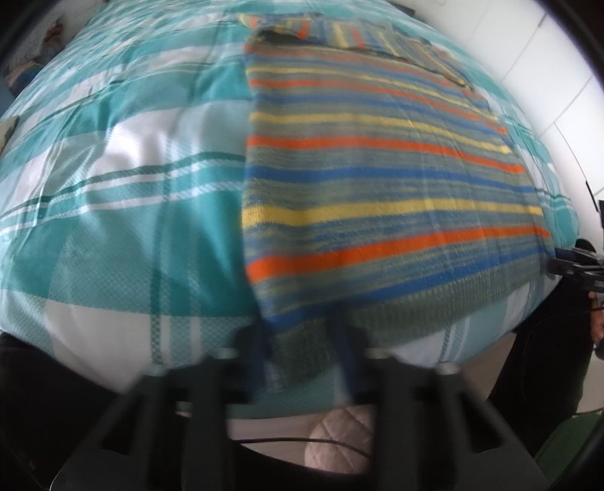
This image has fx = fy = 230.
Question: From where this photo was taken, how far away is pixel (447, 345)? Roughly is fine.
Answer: around 12 cm

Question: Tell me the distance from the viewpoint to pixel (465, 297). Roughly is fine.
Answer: around 13 cm

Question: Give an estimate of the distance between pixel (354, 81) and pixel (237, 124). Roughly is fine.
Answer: around 13 cm

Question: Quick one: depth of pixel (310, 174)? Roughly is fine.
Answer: around 14 cm

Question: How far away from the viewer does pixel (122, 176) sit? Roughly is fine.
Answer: around 12 cm

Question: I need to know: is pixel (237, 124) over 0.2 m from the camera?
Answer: no

